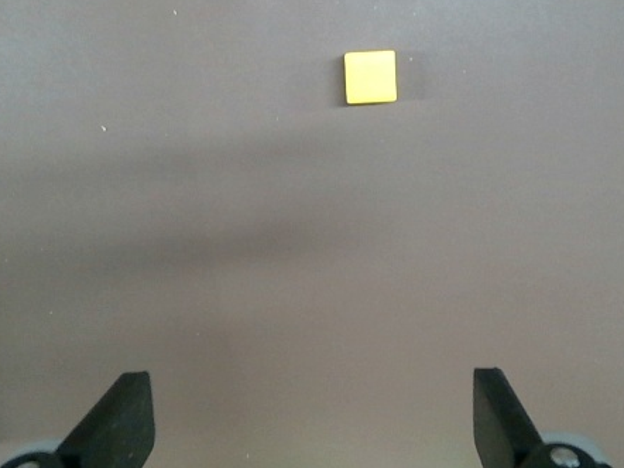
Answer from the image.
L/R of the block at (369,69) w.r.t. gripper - Right
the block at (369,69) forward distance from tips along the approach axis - 0.399 metres
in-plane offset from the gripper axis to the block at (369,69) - 0.034 metres to the right, then 0.123 metres up
